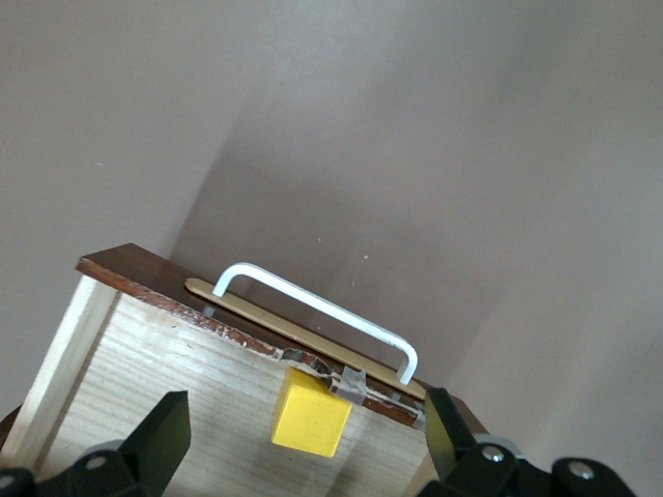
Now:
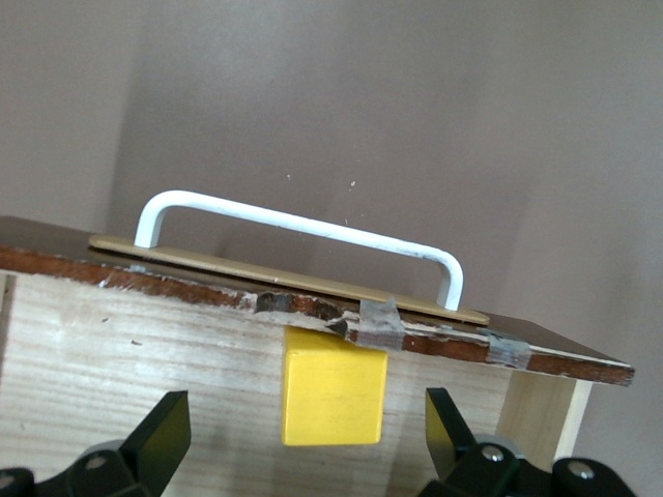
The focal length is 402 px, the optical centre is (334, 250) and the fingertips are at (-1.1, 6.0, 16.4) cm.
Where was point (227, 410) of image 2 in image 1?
[236, 406]
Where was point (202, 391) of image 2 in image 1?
[223, 390]
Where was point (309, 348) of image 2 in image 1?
[304, 386]
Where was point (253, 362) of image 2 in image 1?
[262, 379]
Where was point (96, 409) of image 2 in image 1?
[152, 383]
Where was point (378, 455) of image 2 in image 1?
[330, 464]
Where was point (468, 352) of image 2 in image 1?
[402, 418]
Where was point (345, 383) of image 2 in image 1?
[321, 414]
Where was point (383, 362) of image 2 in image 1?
[348, 408]
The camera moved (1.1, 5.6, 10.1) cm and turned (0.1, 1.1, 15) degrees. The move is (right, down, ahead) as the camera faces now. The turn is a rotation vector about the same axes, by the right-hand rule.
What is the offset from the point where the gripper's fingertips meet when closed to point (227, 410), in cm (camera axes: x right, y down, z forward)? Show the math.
In image 1: (236, 406)
Lens distortion: small
Without the rotation = (236, 406) rotated by (-0.1, -1.1, -15) degrees = (272, 429)
Parallax in x = 272 - 227 = 45 px
Pixels from centre = 272 - 334 = -62 px
Depth = (focal length × move right - pixels from centre × move ahead) / parallax = (402 × 1.1 - (-62) × 10.1) / 45 = (442.2 - (-626.2)) / 45 = 1068.4 / 45 = 23.7 cm
Right of the camera = (x - centre x) × depth / focal length = (227 - 334) × 23.7 / 402 = -6.3 cm
Down from the camera = (y - centre y) × depth / focal length = (410 - 250) × 23.7 / 402 = 9.4 cm
From the fingertips = (right, down, depth) - fingertips = (-6.3, 9.4, 23.7) - (-1.1, 6.0, 16.4) = (-5.2, 3.4, 7.3) cm
Between the fingers? no
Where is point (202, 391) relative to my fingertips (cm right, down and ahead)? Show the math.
In image 1: (223, 390)
Lens distortion: small
Without the rotation = (223, 390) rotated by (-0.1, -1.1, -15) degrees = (255, 417)
Parallax in x = 255 - 202 = 53 px
Pixels from centre = 255 - 334 = -79 px
Depth = (focal length × move right - pixels from centre × move ahead) / parallax = (402 × 1.1 - (-79) × 10.1) / 53 = (442.2 - (-797.9)) / 53 = 1240.1 / 53 = 23.4 cm
Right of the camera = (x - centre x) × depth / focal length = (202 - 334) × 23.4 / 402 = -7.7 cm
Down from the camera = (y - centre y) × depth / focal length = (391 - 250) × 23.4 / 402 = 8.2 cm
From the fingertips = (right, down, depth) - fingertips = (-7.7, 8.2, 23.4) - (-1.1, 6.0, 16.4) = (-6.6, 2.2, 7.0) cm
Between the fingers? no
